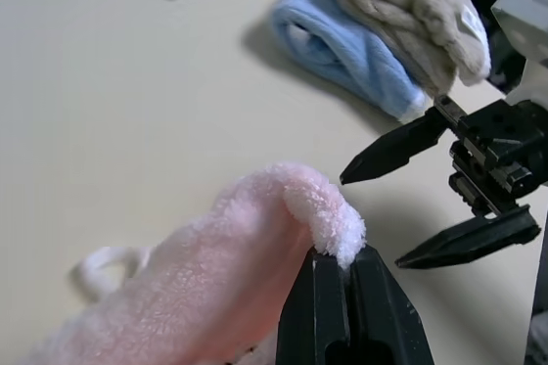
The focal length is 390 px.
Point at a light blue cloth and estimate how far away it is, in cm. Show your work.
Location: (336, 47)
Edges: (329, 79), (373, 32)
Size in the image = √((373 - 329)² + (79 - 32)²) = 64 px
Actual size ≈ 5.7 cm
Distance = focal length · actual size / size in the image = 390 · 5.7 / 64 = 34.7 cm
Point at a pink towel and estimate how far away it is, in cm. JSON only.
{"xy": [227, 257], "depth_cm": 14.1}
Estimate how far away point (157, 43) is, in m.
0.306
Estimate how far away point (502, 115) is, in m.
0.235
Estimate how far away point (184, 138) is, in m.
0.270
